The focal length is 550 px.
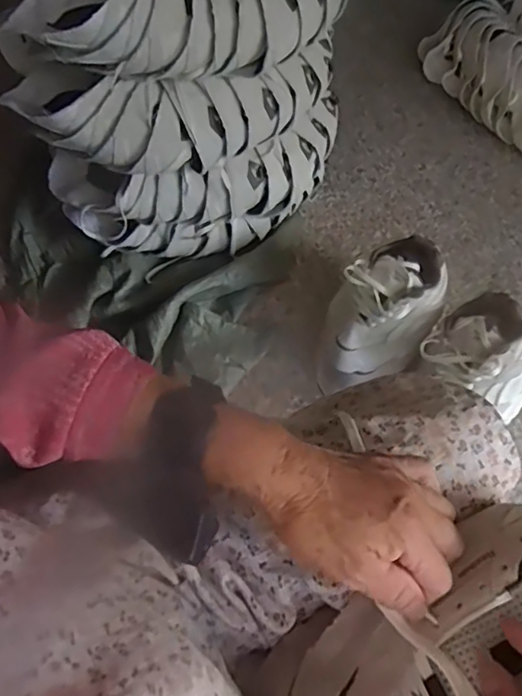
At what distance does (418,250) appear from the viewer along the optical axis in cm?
78.8

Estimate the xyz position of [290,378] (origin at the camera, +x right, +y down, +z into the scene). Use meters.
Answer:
(0.049, 0.045, 0.909)

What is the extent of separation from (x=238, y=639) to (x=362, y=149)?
975 mm

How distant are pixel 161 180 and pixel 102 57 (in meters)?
0.195

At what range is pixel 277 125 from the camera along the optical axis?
2.479 ft

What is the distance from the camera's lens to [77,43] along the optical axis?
23.72 inches

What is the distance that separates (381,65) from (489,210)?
1.556ft

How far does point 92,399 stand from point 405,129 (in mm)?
1046

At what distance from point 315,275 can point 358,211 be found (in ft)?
0.555

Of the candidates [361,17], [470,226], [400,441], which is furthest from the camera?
[361,17]

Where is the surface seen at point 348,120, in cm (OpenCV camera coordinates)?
(19.2, -50.2, 114.1)

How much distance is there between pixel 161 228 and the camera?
35.33 inches

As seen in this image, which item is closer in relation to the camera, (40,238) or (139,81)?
(139,81)

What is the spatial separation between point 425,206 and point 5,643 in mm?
996

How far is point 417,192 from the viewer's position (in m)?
1.070

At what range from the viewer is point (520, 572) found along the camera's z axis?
0.328m

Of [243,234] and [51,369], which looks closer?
[51,369]

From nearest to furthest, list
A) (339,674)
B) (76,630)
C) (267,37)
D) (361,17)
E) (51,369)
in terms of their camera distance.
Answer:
(76,630) → (51,369) → (339,674) → (267,37) → (361,17)

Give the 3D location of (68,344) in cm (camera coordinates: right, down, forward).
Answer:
(-11.4, -0.4, 33.6)

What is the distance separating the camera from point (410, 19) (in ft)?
4.126

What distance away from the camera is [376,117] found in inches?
45.44

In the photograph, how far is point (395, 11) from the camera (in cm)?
128.3

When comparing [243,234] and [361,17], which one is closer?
[243,234]
